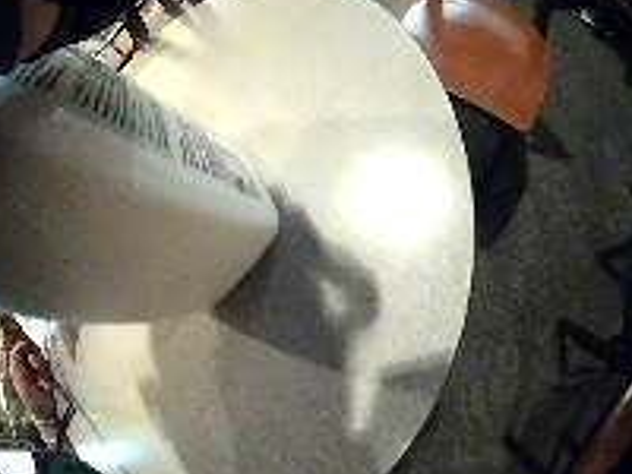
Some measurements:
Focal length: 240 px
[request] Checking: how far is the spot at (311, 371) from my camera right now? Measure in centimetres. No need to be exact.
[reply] 9 cm, roughly.
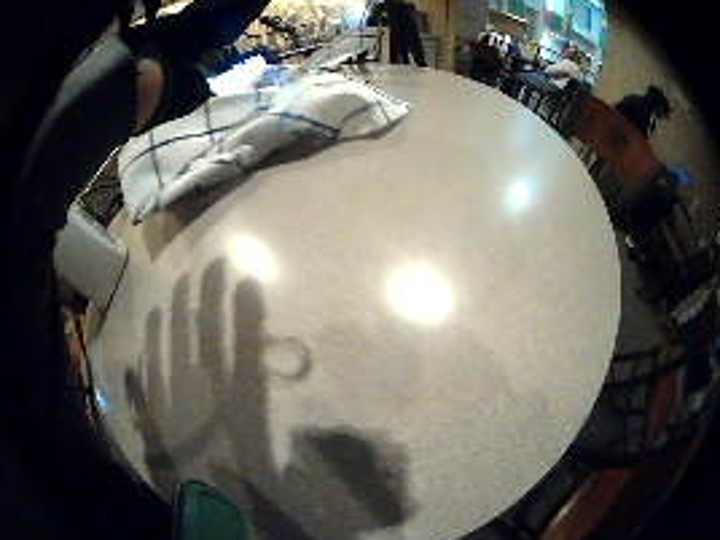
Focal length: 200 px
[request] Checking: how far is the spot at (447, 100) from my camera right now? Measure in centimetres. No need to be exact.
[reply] 19 cm, roughly.
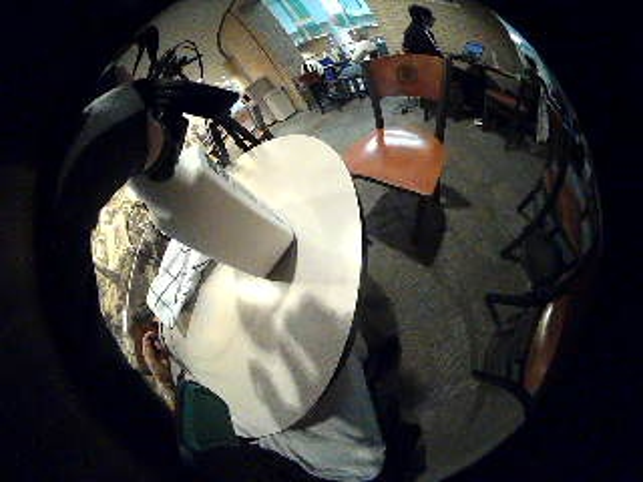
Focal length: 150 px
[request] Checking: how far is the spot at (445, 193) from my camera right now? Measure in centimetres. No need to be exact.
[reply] 83 cm, roughly.
